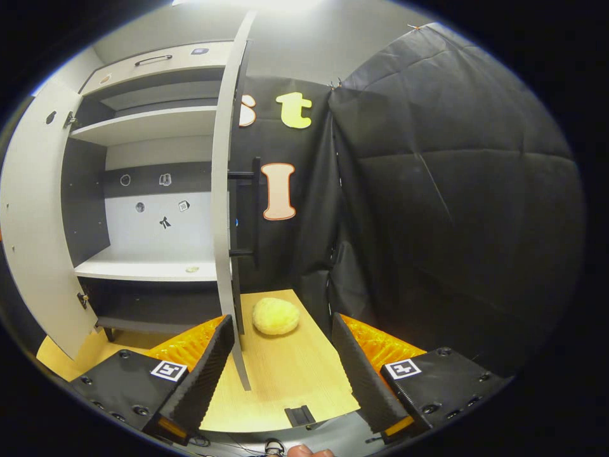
Which is farther out, point (242, 277) or point (457, 224)?
Point (242, 277).

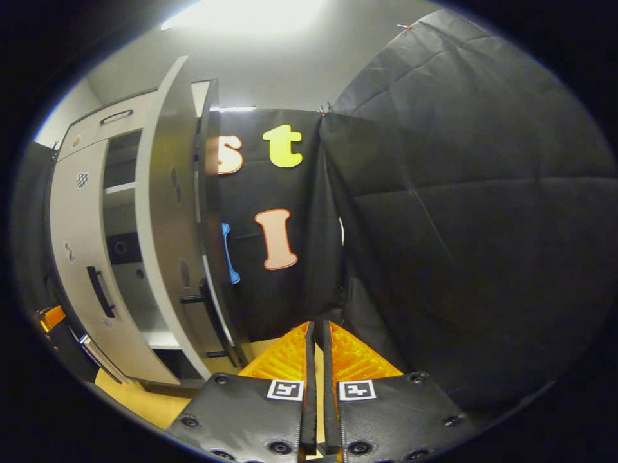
Which is farther out, point (407, 244) or point (243, 227)?
Point (243, 227).

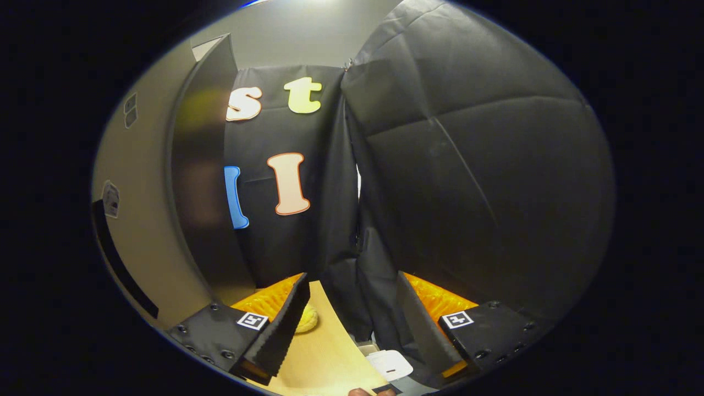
Which is farther out, point (468, 241) or point (408, 109)?
Point (408, 109).

